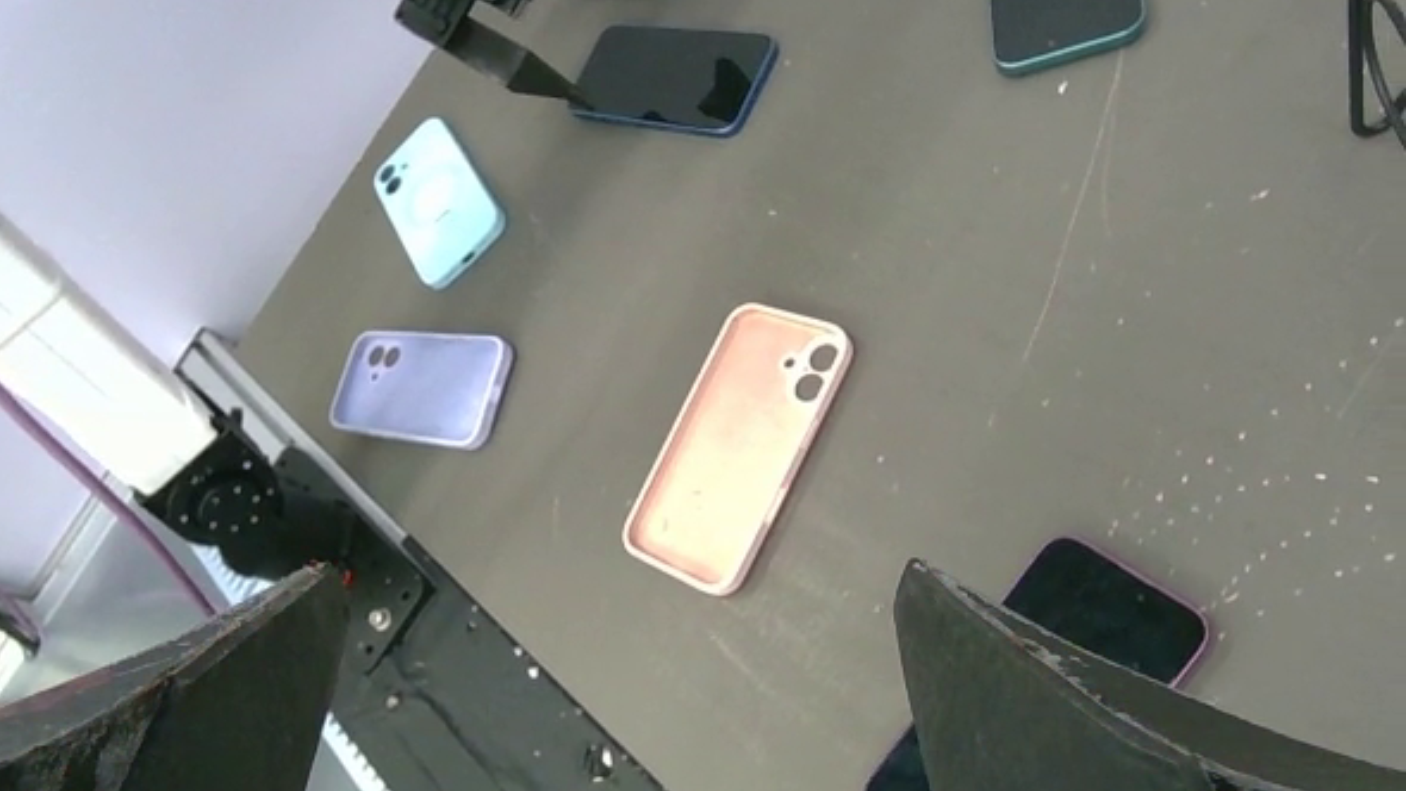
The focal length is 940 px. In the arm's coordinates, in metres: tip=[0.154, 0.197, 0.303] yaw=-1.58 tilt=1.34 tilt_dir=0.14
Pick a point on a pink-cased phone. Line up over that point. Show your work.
Pink-cased phone: pixel (773, 372)
Going straight down, the gripper lands at: (992, 766)
Gap right in the picture: about -0.083 m
Gap up in the picture: about 0.204 m
Picture right, in the arm's axes = (cos(yaw), sin(yaw)) = (cos(-1.58), sin(-1.58)) = (-0.009, -1.000)
Picture up, in the arm's axes = (-sin(yaw), cos(yaw)) = (1.000, -0.009)
Move = gap right * picture right + gap up * picture up = -0.083 * (-0.009, -1.000) + 0.204 * (1.000, -0.009) = (0.205, 0.081) m
New position = tip + move = (0.154, 0.197) + (0.205, 0.081) = (0.359, 0.278) m
Distance to move = sqrt(0.205^2 + 0.081^2) = 0.220 m
Lined up before the move (within 0.02 m)? 0.220 >= 0.02, so no
